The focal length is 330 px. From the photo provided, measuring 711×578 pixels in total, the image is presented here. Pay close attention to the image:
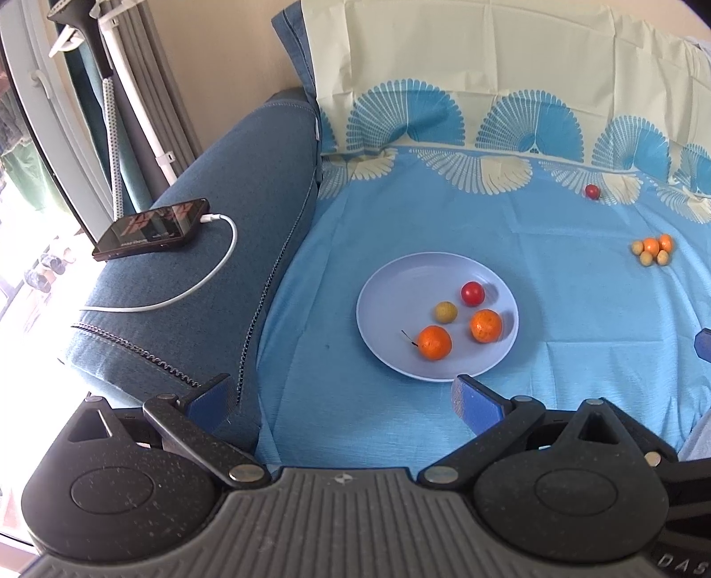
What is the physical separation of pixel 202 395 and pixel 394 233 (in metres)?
0.46

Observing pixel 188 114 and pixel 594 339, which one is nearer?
pixel 594 339

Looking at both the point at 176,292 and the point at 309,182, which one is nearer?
the point at 176,292

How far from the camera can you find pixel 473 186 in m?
0.57

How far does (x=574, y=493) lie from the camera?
4.5cm

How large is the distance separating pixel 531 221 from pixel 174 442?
1.939 ft

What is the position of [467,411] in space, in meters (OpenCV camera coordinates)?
(0.049, 0.046, 0.122)

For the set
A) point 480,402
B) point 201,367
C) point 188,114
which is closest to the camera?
point 480,402

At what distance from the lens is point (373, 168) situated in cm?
64.6

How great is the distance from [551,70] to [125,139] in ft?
3.38

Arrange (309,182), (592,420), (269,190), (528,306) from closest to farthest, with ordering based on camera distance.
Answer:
1. (592,420)
2. (528,306)
3. (269,190)
4. (309,182)

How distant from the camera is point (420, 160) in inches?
24.54

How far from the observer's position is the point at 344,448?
317 millimetres

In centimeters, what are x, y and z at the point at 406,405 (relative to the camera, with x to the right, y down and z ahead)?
(6.4, 11.5, 33.8)

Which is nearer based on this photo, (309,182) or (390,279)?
(390,279)

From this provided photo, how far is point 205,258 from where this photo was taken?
12.87 inches

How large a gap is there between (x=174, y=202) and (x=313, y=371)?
28.7 cm

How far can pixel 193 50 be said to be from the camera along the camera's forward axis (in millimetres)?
702

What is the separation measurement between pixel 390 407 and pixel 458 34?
2.309 feet

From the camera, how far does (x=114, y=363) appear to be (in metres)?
0.23

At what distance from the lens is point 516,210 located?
0.52 meters

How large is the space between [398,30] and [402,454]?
0.74 meters

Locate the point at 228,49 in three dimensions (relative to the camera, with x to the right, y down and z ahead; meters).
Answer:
(-0.341, -0.716, 0.708)
